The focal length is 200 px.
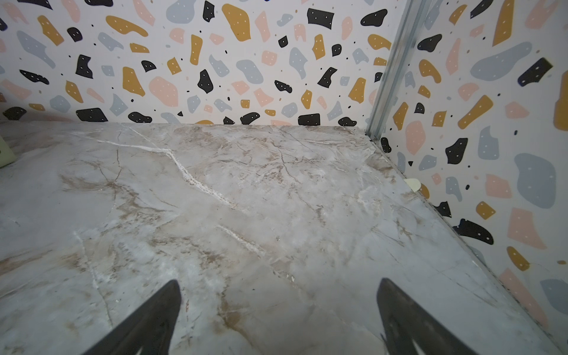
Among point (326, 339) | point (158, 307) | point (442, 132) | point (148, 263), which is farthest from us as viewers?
point (442, 132)

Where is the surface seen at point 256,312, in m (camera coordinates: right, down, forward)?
(-0.020, 0.112, 0.175)

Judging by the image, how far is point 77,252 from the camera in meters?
0.21

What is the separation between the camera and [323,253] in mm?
222

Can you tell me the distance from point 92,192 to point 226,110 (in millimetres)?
286

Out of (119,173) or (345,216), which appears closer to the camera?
(345,216)

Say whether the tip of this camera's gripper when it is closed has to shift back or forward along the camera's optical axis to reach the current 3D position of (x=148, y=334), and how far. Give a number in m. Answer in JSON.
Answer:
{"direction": "back", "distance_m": 0.023}

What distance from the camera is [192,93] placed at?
43.9 centimetres

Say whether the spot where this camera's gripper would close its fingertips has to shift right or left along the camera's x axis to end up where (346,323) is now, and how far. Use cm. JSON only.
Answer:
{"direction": "right", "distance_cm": 5.9}

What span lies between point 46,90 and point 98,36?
16.6 centimetres

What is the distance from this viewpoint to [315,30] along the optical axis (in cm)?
39.5

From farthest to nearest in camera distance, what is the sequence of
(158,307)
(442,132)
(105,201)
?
1. (442,132)
2. (105,201)
3. (158,307)

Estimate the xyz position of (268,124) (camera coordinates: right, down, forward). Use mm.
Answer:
(-28, -118, 493)

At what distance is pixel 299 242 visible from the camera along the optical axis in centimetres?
23.1

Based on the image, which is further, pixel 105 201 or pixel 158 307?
pixel 105 201

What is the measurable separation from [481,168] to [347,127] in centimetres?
25.4

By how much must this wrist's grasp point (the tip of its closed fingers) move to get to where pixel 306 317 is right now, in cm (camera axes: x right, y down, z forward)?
(2.4, 6.6, 8.0)

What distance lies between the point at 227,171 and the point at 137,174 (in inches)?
5.24

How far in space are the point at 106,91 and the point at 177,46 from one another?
0.596ft

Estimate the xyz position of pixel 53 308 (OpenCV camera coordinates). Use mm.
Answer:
(-191, 105, 168)

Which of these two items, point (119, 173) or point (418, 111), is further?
point (418, 111)

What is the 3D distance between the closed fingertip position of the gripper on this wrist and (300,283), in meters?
0.12

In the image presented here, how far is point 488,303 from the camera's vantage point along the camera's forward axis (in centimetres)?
19.3

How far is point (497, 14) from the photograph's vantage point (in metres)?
0.27

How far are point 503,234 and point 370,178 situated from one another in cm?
17.1

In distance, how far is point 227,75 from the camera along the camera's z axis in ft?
1.40

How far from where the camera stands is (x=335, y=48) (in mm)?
414
